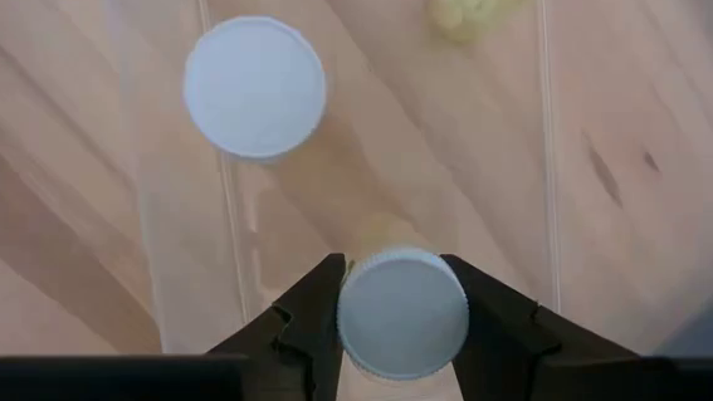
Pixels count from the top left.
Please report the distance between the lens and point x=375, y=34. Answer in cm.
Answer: Around 14.2cm.
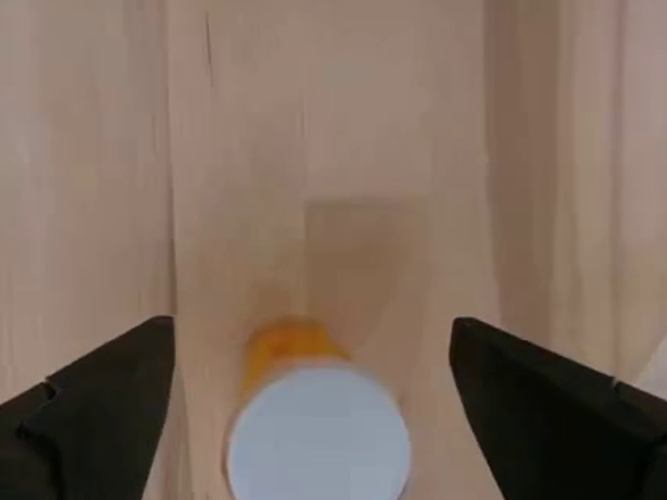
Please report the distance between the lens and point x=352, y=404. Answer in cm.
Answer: Around 12.4cm.
